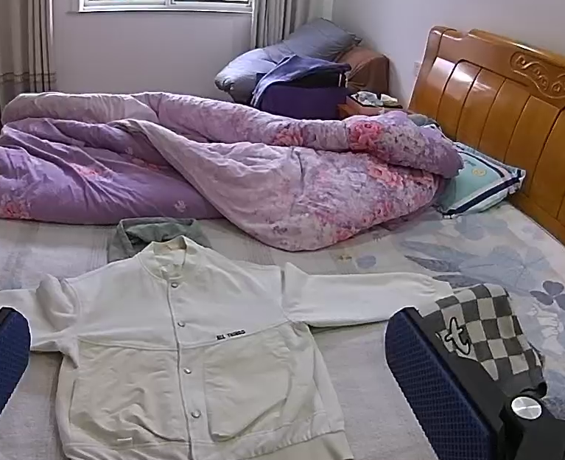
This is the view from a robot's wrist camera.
Can you see a rumpled purple floral quilt? Answer: Yes
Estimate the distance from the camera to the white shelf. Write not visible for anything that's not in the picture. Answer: not visible
Where in the image can you see a grey-and-white checkered garment? Write not visible for anything that's not in the picture. Answer: <488, 329>
